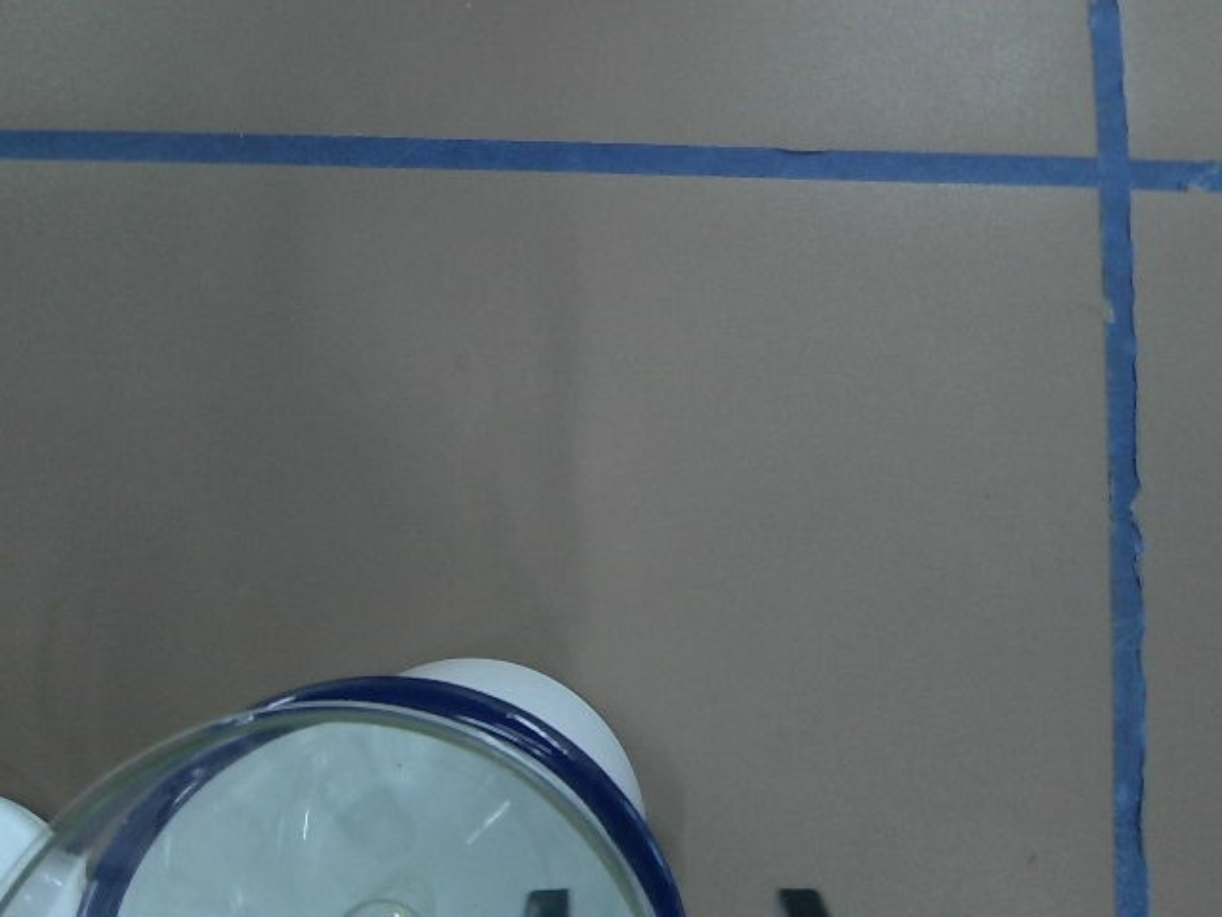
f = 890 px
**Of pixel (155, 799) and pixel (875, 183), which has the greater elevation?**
pixel (155, 799)

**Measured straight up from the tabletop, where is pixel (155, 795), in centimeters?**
6.8 cm

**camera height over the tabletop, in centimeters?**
26.1 cm

